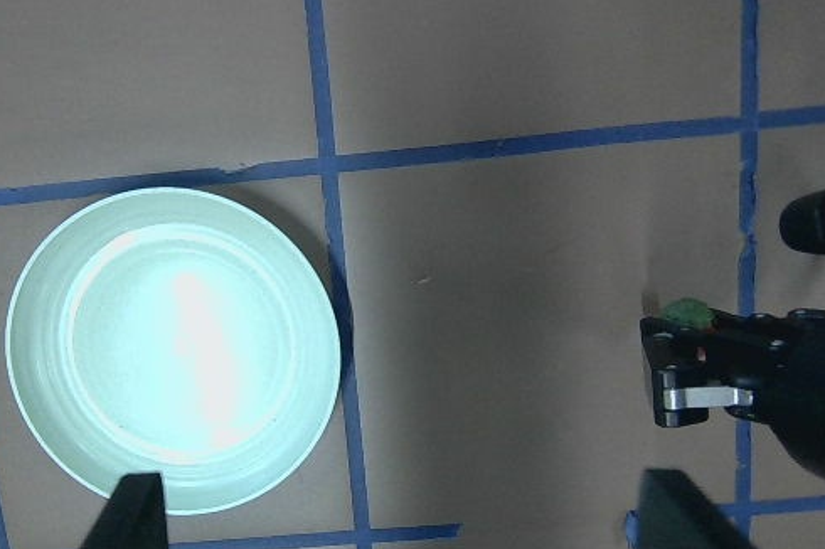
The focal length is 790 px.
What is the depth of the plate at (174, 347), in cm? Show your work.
True size ≈ 19.3 cm
Edges: (11, 305), (335, 392)
Size in pixels = √((335 - 11)² + (392 - 305)²) = 335 px
Distance = focal length · true size / size in pixels = 790 · 19.3 / 335 = 45.5 cm
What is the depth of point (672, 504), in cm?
13.0
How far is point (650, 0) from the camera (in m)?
0.43
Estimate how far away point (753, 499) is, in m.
0.49
